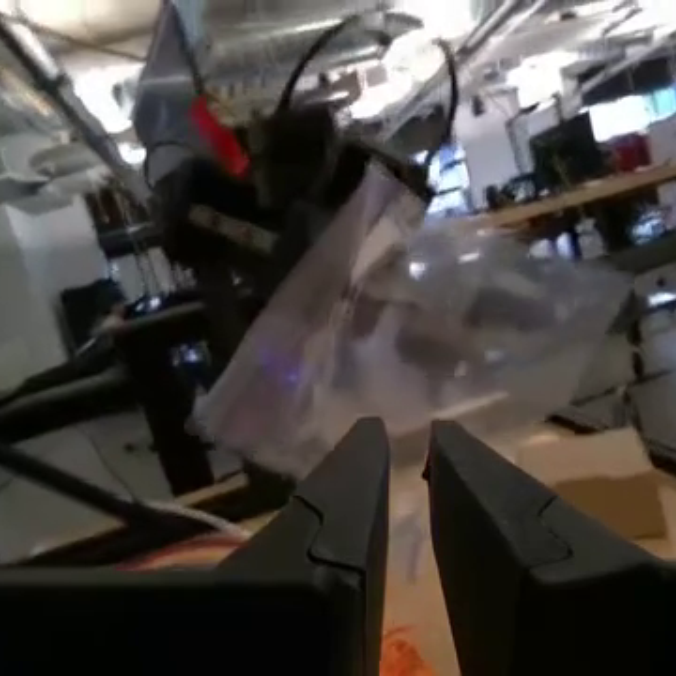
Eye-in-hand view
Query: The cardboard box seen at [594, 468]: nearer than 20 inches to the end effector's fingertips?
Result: Yes.
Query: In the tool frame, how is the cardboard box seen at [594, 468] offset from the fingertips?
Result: 7.7 inches right, 8.4 inches down, 13.0 inches forward.
